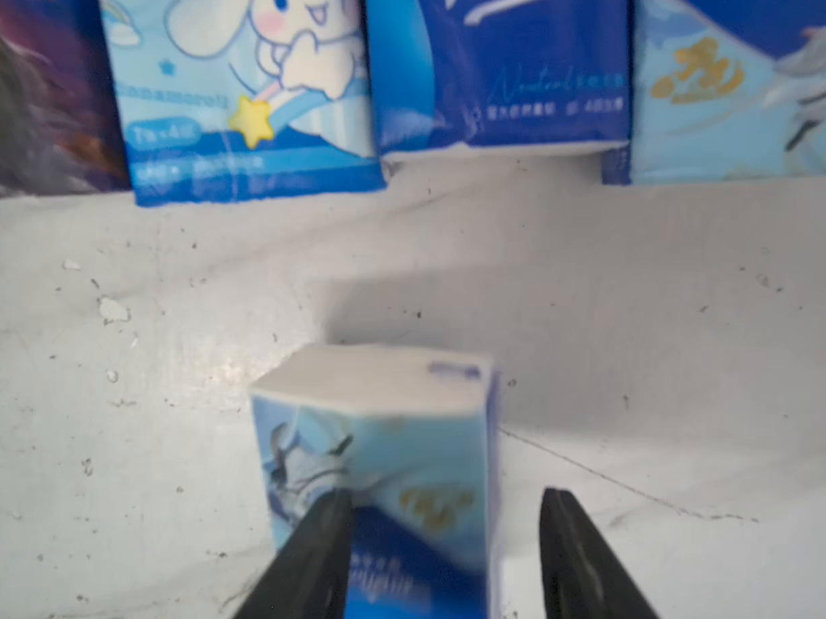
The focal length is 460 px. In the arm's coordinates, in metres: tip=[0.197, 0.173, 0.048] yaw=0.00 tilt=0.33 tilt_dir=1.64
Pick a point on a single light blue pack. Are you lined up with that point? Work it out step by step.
Single light blue pack: pixel (376, 442)
Spot straight below the gripper: (450, 517)
Gap right in the picture ~ -0.015 m
Gap up in the picture ~ 0.018 m
Picture right, in the arm's axes = (cos(yaw), sin(yaw)) = (cos(0.00), sin(0.00)) = (1.000, 0.000)
Picture up, in the arm's axes = (-sin(yaw), cos(yaw)) = (0.000, 1.000)
Move = gap right * picture right + gap up * picture up = -0.015 * (1.000, 0.000) + 0.018 * (0.000, 1.000) = (-0.015, 0.018) m
New position = tip + move = (0.197, 0.173) + (-0.015, 0.018) = (0.182, 0.191) m
Distance to move = sqrt((-0.015)**2 + 0.018**2) = 0.023 m
Lined up (within 0.02 m)? 0.023 >= 0.02, so no
